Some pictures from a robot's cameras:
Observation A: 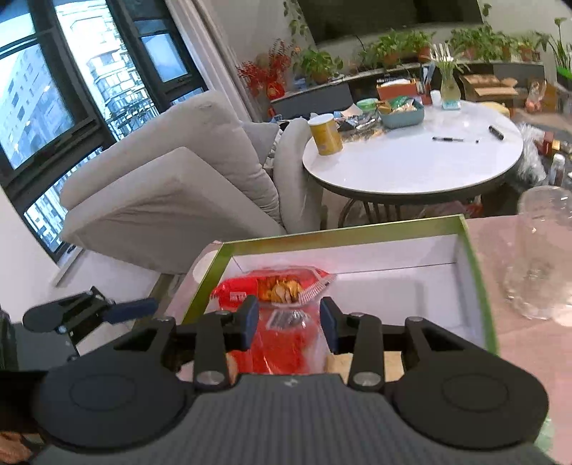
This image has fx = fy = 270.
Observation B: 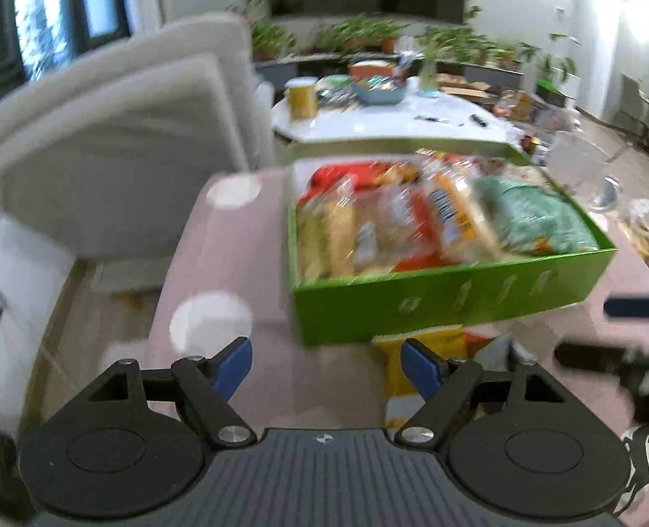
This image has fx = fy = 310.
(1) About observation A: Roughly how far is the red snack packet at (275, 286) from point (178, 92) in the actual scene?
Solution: It's about 196.7 cm.
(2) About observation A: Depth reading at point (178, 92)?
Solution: Its depth is about 164.0 cm.
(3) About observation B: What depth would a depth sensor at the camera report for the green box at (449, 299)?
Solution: 19.5 cm, roughly.
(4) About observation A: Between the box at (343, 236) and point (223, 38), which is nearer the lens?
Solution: Should be the box at (343, 236).
